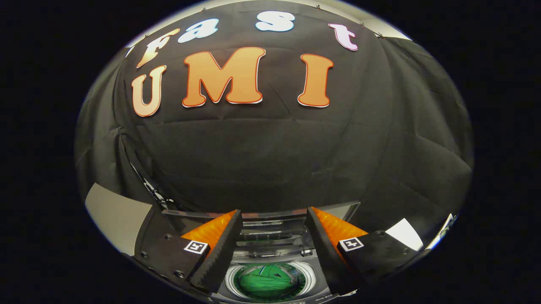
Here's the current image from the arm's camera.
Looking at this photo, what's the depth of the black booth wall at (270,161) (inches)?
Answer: 28.5 inches
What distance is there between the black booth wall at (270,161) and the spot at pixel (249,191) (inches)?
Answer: 10.9 inches
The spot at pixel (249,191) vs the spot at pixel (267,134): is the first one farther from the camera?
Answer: yes
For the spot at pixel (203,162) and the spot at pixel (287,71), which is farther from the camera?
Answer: the spot at pixel (203,162)
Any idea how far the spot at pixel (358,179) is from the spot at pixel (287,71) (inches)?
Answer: 35.0 inches
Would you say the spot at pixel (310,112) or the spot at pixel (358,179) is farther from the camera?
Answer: the spot at pixel (358,179)
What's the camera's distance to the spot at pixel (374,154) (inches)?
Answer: 29.7 inches
